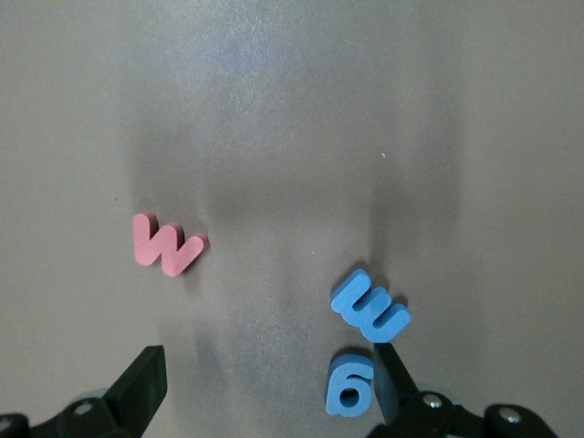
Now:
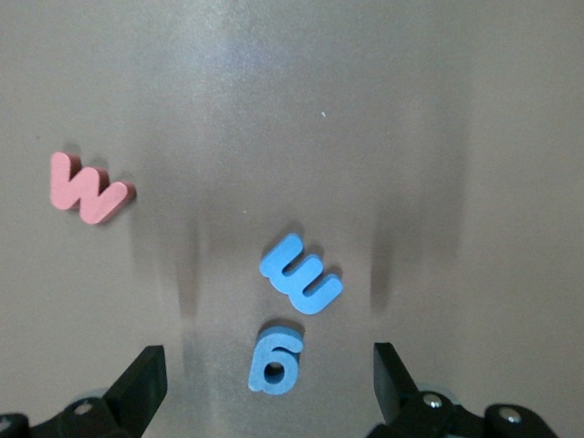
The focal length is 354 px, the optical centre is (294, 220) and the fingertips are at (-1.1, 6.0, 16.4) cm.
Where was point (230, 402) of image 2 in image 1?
[308, 425]
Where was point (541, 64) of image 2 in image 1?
out of view
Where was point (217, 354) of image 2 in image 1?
[294, 382]
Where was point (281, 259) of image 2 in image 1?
[351, 296]
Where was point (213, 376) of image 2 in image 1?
[290, 402]
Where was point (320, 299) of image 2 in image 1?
[390, 330]
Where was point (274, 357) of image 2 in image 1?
[348, 383]
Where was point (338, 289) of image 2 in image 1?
[406, 319]
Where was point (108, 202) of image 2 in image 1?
[186, 255]
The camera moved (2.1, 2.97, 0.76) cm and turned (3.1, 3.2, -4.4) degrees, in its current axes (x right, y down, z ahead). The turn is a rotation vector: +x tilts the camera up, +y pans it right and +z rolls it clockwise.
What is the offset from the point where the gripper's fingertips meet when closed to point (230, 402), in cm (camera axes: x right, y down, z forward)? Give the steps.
Match in image 1: (308, 425)
Lens distortion: small
With the camera's turn undone = (308, 425) rotated by (-3.1, -3.2, 4.4) degrees = (271, 451)
Disparity in y = 451 - 402 = 49 px
Pixels from centre = 451 - 220 = 231 px
Depth = (focal length * move down - pixels from centre * move ahead) / disparity = (354 * 2.97 - 231 * 0.76) / 49 = (1051.38 - 175.56) / 49 = 875.82 / 49 = 17.9 cm
Right of the camera ~ -3.2 cm
Down from the camera ~ 9.4 cm
From the fingertips = (right, down, depth) - fingertips = (-3.2, 9.4, 17.9) - (-1.1, 6.0, 16.4) = (-2.1, 3.4, 1.5) cm
Would the fingertips close on that exact spot? no
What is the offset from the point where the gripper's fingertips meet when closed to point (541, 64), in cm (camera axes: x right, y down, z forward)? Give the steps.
Match in image 1: out of view, so can't triangulate
Depth by eye ~ 16.0 cm
Right of the camera = (x - centre x) * depth / focal length = (541 - 294) * 16.0 / 354 = 11.2 cm
Down from the camera = (y - centre y) * depth / focal length = (64 - 220) * 16.0 / 354 = -7.1 cm
From the fingertips = (right, down, depth) - fingertips = (11.2, -7.1, 16.0) - (-1.1, 6.0, 16.4) = (12.3, -13.1, -0.4) cm
Would the fingertips close on that exact spot? no
